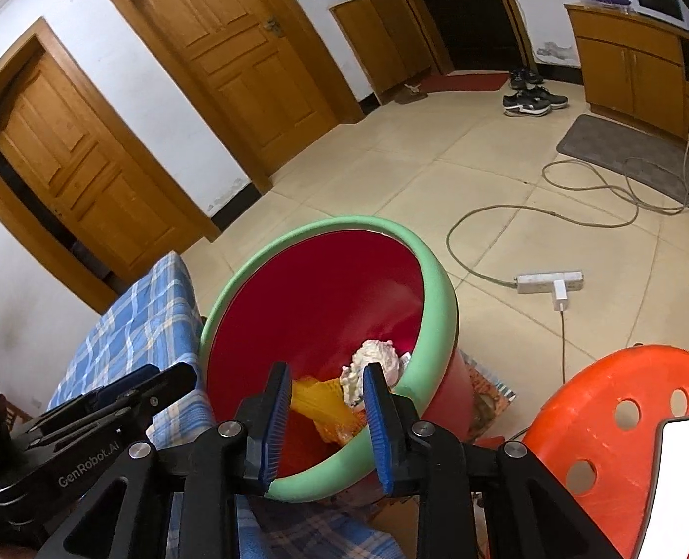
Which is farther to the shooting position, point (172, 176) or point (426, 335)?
point (172, 176)

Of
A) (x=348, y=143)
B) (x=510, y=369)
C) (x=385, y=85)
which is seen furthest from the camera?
(x=385, y=85)

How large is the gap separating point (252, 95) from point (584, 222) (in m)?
2.005

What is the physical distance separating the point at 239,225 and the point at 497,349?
1586 mm

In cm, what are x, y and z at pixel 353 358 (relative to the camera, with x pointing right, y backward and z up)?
(1.3, -40.8, -10.8)

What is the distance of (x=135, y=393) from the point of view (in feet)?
0.373

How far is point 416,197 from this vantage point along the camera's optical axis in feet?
3.786

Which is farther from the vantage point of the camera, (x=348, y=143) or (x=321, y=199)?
(x=348, y=143)

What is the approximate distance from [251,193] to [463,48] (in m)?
2.101

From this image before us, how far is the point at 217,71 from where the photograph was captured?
152.3 cm

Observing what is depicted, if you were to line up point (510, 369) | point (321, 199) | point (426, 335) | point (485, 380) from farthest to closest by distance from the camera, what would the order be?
point (321, 199), point (510, 369), point (485, 380), point (426, 335)

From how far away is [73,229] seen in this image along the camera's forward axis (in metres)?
1.519

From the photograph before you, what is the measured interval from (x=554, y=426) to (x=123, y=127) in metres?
1.982

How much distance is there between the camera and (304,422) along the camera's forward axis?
35.5cm

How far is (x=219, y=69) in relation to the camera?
1523 millimetres

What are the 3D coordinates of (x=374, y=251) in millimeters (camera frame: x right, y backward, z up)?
(27, -277, 26)

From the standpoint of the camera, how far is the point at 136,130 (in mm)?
1257

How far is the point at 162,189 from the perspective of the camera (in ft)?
5.425

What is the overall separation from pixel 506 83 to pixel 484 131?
2.664ft

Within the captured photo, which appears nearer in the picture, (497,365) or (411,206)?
(497,365)

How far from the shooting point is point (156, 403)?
4.94 inches

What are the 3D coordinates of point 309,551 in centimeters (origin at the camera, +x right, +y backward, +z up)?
(-2.2, -15.3, -19.6)

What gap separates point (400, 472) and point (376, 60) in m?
2.489
